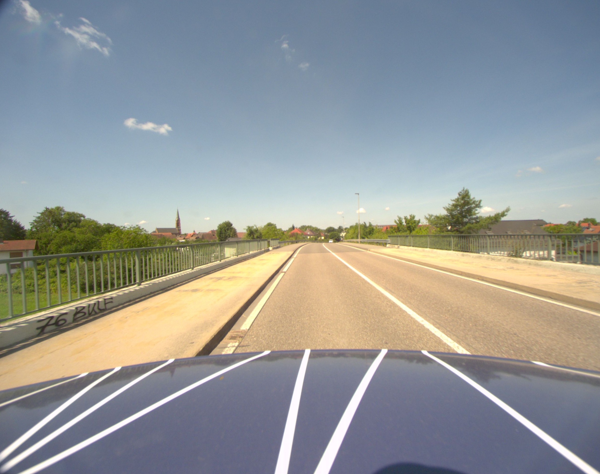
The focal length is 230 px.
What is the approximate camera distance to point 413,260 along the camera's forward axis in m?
11.5

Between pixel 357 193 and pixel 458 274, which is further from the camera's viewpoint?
pixel 357 193

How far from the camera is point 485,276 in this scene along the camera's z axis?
7.03 m

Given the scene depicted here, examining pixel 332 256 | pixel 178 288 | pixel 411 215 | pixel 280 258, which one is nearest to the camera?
pixel 178 288

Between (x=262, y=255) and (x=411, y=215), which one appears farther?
(x=411, y=215)

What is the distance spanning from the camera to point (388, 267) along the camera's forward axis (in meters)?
10.7

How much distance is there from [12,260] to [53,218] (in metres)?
24.9

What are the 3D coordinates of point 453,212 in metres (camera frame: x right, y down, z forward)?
(11.54, -1.85, 16.60)

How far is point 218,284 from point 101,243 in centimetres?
9638

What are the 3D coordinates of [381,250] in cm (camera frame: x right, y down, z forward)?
(665, 115, 1834)

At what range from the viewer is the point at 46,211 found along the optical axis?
79.4 meters

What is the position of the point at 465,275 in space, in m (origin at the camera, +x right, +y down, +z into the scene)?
(5.46, 1.27, 7.30)

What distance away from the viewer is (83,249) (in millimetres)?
76845

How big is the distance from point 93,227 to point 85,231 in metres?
5.36

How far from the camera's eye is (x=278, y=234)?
44419 millimetres

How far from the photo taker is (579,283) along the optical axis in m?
5.55

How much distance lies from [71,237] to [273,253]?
88.8m

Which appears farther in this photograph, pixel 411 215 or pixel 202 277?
pixel 411 215

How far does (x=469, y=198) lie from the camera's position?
15916mm

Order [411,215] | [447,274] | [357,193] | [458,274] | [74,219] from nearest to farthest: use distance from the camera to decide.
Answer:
1. [458,274]
2. [447,274]
3. [411,215]
4. [357,193]
5. [74,219]

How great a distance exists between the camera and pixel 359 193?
117ft

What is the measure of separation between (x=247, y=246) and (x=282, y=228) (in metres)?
29.3

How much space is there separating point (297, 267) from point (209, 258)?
4.45m
